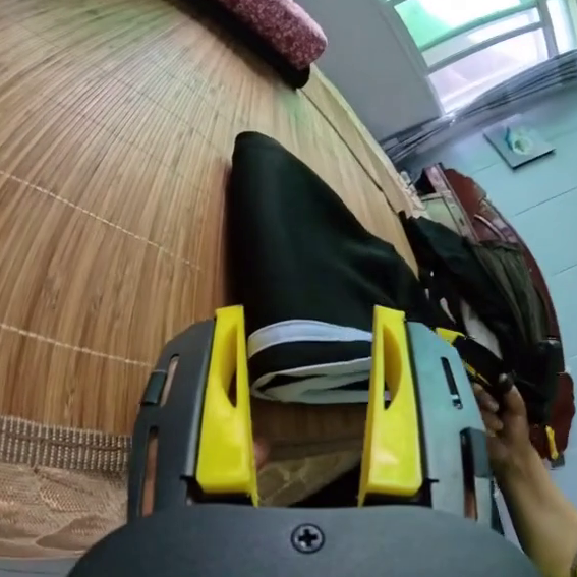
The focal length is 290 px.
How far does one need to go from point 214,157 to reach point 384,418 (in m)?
0.286

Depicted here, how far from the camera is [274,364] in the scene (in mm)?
168

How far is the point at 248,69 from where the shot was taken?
1.598ft

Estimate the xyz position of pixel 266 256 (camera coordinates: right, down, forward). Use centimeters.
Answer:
(-1.7, -2.4, 21.5)

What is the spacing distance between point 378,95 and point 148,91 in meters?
2.856

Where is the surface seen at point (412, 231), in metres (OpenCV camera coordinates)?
(0.534, -0.255, 1.166)

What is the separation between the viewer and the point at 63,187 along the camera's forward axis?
13.5 centimetres

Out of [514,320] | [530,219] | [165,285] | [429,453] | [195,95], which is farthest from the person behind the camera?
[530,219]

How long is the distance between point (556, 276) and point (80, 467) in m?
2.768

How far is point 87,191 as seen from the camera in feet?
0.487

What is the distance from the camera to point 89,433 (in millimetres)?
101

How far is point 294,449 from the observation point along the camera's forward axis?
20.3 centimetres

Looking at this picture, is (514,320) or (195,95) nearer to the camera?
(195,95)

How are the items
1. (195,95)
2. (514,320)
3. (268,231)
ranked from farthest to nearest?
(514,320) → (195,95) → (268,231)

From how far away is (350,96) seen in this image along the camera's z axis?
92.24 inches

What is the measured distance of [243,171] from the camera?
0.877 ft

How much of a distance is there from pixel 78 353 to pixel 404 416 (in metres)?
0.140

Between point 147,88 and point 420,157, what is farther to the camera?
point 420,157

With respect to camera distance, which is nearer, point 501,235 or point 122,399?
point 122,399

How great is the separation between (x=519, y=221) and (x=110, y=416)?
9.658ft

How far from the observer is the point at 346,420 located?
265mm

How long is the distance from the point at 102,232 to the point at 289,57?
70.4cm

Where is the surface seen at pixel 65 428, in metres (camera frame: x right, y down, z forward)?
(-0.098, 0.058, 0.093)
